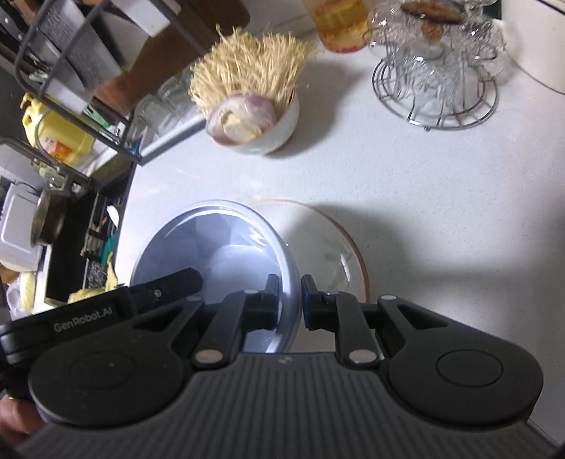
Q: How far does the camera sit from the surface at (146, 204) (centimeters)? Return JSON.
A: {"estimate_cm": 43.9}
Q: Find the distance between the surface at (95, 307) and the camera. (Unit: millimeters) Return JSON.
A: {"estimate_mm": 99}
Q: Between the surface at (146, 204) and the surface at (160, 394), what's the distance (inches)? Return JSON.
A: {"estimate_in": 18.5}
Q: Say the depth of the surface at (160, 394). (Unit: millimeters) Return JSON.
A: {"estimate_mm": 39}
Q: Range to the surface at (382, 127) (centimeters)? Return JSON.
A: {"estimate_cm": 27.9}
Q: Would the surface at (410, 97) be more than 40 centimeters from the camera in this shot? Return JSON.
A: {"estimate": false}
